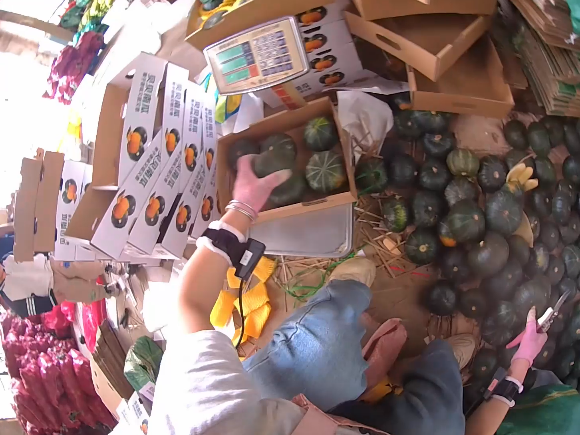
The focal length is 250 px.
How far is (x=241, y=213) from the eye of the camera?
0.424 m

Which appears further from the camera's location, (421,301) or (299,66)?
(421,301)

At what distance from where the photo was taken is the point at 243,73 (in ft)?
1.544

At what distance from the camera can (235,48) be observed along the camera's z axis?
0.432 m

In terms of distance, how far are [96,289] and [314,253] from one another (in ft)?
4.007

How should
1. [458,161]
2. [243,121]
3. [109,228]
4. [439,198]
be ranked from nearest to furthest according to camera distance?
1. [109,228]
2. [458,161]
3. [439,198]
4. [243,121]

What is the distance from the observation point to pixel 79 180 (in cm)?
59.6

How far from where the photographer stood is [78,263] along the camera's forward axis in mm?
860

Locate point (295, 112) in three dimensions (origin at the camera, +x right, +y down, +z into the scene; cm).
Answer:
(1.5, -26.2, 57.6)

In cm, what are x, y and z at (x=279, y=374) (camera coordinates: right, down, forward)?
(-1.2, 18.2, 24.2)

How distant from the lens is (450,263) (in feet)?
1.656

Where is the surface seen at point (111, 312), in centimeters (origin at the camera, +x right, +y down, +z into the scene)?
(-115.0, 59.5, 117.6)

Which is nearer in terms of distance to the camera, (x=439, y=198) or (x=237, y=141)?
(x=439, y=198)

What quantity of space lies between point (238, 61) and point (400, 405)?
0.702 metres

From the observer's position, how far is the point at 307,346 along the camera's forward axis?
0.831ft

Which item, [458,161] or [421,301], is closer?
[458,161]

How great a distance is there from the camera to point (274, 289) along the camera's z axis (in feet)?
2.439

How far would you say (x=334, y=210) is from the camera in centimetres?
60.0

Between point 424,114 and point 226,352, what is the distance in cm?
61.5

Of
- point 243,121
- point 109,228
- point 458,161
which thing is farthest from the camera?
point 243,121

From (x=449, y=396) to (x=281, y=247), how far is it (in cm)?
53.7

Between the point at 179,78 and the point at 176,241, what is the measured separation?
463 millimetres

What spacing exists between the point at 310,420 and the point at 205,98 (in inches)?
33.60
